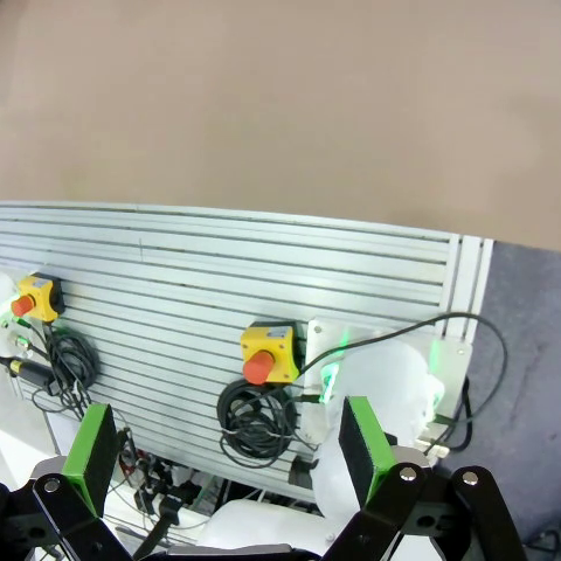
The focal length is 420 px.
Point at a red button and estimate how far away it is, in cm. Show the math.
Pixel: (257, 368)
Opposite edges: (250, 382), (266, 351)
Size in pixels = sqrt((266 - 250)^2 + (382 - 351)^2) = 35 px
Physical size: about 5.0 cm
Depth = focal length * physical size / size in pixels = 420 * 5.0 / 35 = 60.0 cm
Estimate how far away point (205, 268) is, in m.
0.663
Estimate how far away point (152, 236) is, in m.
0.681
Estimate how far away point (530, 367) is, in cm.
116.6
